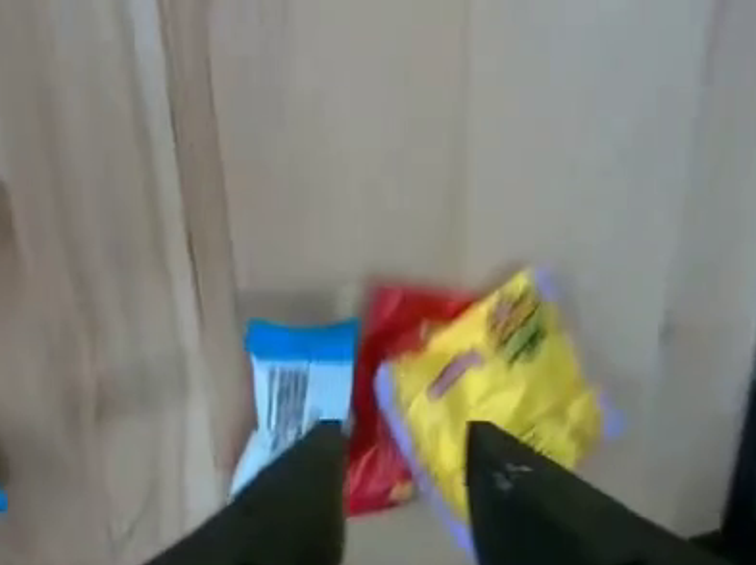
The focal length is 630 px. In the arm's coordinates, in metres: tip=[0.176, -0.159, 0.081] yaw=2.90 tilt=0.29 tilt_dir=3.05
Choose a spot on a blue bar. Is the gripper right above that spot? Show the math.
Blue bar: at (293, 389)
Going straight down, the gripper lands at: (310, 330)
Gap right in the image ≈ -0.006 m
Gap up in the image ≈ -0.016 m
Image right, in the arm's axes = (cos(yaw), sin(yaw)) = (cos(2.90), sin(2.90)) = (-0.971, 0.239)
Image up, in the arm's axes = (-sin(yaw), cos(yaw)) = (-0.239, -0.971)
Move = gap right × image right + gap up × image up = -0.006 × (-0.971, 0.239) + (-0.016) × (-0.239, -0.971) = (0.010, 0.014) m
Target = tip + move = (0.176, -0.159) + (0.010, 0.014) = (0.186, -0.145) m
Length of the move = √(0.010² + 0.014²) = 0.017 m
Lined up (within 0.02 m)? 0.017 < 0.02, so yes
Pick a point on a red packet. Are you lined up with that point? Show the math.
Red packet: at (372, 444)
Going straight down, the gripper lands at: (310, 330)
Gap right in the image ≈ 0.023 m
Gap up in the image ≈ -0.044 m
Image right, in the arm's axes = (cos(yaw), sin(yaw)) = (cos(2.90), sin(2.90)) = (-0.971, 0.239)
Image up, in the arm's axes = (-sin(yaw), cos(yaw)) = (-0.239, -0.971)
Move = gap right × image right + gap up × image up = 0.023 × (-0.971, 0.239) + (-0.044) × (-0.239, -0.971) = (-0.012, 0.048) m
Target = tip + move = (0.176, -0.159) + (-0.012, 0.048) = (0.164, -0.111) m
Length of the move = √((-0.012)² + 0.048²) = 0.049 m
Lined up (within 0.02 m)? 0.049 ≥ 0.02, so no
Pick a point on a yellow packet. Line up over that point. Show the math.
Yellow packet: at (514, 389)
Going straight down, the gripper lands at: (310, 330)
Gap right in the image ≈ 0.070 m
Gap up in the image ≈ -0.026 m
Image right, in the arm's axes = (cos(yaw), sin(yaw)) = (cos(2.90), sin(2.90)) = (-0.971, 0.239)
Image up, in the arm's axes = (-sin(yaw), cos(yaw)) = (-0.239, -0.971)
Move = gap right × image right + gap up × image up = 0.070 × (-0.971, 0.239) + (-0.026) × (-0.239, -0.971) = (-0.062, 0.042) m
Target = tip + move = (0.176, -0.159) + (-0.062, 0.042) = (0.114, -0.117) m
Length of the move = √((-0.062)² + 0.042²) = 0.075 m
Lined up before moving (within 0.02 m)? 0.075 ≥ 0.02, so no
